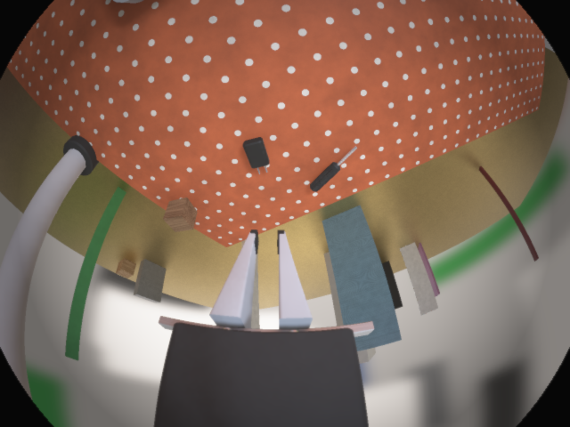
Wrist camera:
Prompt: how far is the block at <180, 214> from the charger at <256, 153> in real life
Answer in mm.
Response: 189 mm

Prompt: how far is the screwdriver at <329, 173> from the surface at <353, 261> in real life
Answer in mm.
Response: 1406 mm

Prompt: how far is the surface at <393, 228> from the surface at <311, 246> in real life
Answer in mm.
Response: 1083 mm

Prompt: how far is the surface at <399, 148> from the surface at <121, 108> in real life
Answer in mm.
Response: 478 mm

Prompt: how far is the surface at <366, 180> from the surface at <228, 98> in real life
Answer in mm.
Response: 293 mm

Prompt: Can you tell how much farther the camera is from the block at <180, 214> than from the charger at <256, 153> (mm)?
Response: 51 mm

